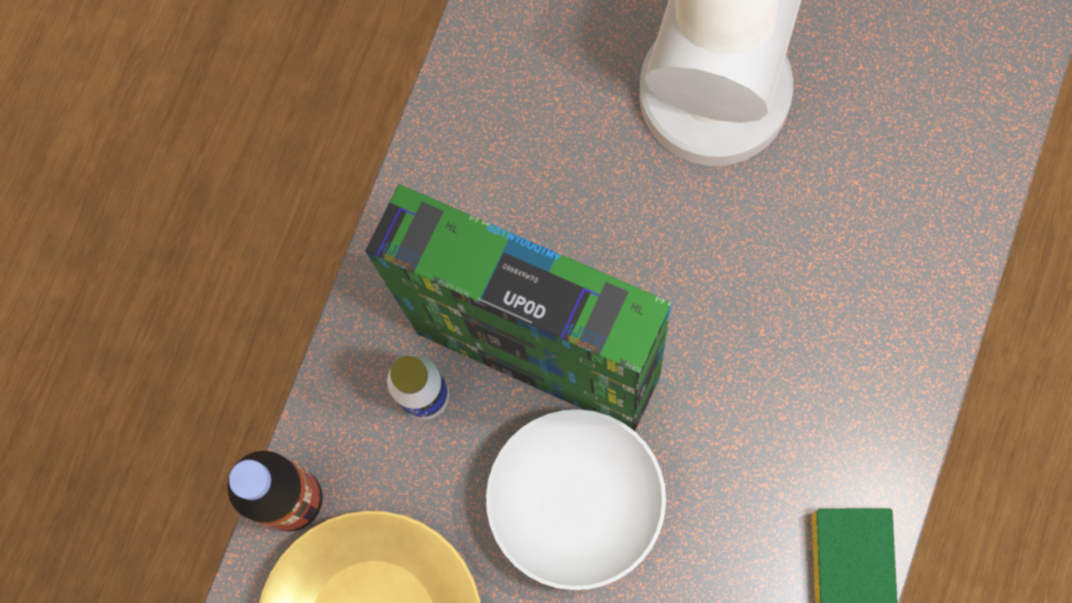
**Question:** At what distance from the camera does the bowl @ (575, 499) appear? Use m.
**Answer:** 1.33 metres.

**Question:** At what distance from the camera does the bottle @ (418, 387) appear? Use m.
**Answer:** 1.26 metres.

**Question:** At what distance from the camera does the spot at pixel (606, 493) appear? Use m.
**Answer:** 1.33 metres.

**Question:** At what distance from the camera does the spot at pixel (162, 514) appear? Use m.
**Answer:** 2.30 metres.

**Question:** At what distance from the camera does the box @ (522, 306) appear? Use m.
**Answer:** 1.07 metres.

